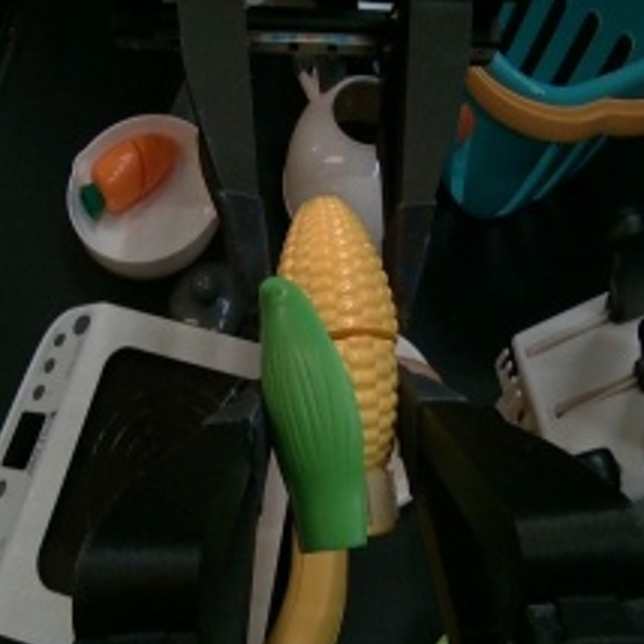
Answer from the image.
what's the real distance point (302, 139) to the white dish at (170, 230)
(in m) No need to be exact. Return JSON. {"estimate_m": 0.11}
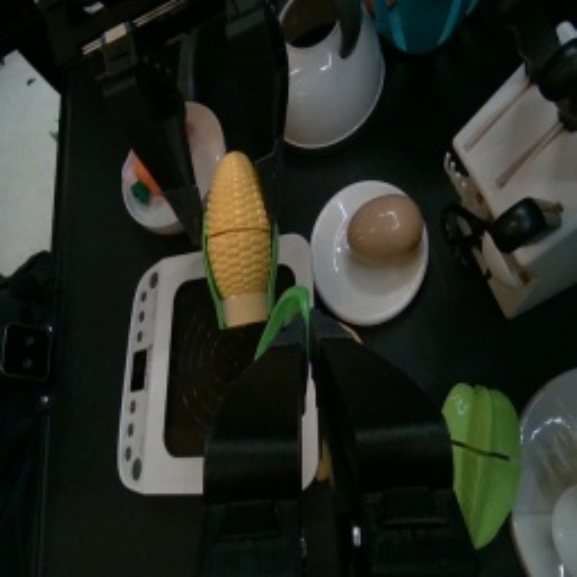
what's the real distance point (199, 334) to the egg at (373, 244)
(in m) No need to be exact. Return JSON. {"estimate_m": 0.15}
